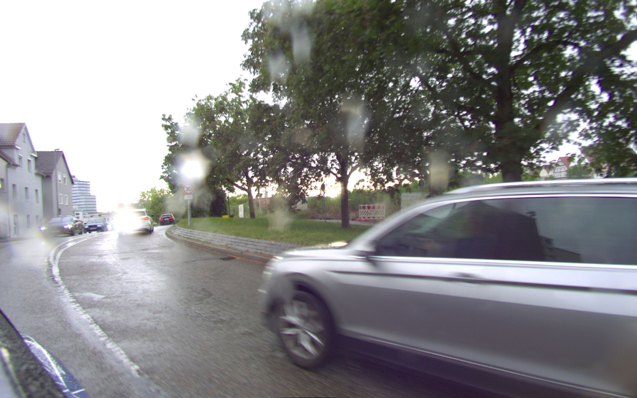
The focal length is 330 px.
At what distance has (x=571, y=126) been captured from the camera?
8.34 meters

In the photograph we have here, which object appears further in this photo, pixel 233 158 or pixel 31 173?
pixel 31 173

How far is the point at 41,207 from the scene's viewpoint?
118ft

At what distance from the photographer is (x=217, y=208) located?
34246 millimetres

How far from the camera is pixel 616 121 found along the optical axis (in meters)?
8.87

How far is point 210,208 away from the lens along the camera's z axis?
109ft

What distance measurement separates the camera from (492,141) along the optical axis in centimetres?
626

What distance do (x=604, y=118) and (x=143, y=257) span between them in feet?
48.2

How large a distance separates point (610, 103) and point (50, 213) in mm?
50661

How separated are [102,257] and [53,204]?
38.8 metres

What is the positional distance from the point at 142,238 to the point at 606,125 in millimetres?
20915

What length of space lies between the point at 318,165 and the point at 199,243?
6237 mm

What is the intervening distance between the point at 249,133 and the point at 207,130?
544 centimetres

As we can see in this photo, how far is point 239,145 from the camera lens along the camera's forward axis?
16.2m

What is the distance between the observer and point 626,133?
29.6 feet

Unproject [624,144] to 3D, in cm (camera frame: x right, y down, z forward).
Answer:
(878, -147, 934)

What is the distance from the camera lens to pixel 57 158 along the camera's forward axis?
43279mm

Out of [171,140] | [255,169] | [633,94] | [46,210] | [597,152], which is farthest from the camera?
[46,210]

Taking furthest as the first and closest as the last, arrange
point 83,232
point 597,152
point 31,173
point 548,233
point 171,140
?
1. point 31,173
2. point 83,232
3. point 171,140
4. point 597,152
5. point 548,233

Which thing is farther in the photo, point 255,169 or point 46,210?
point 46,210

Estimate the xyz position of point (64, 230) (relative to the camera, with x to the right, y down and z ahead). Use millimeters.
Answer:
(-18257, 2314, 24250)

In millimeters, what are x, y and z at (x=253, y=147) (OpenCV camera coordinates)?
(-3242, -2620, 17839)

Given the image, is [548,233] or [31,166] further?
[31,166]
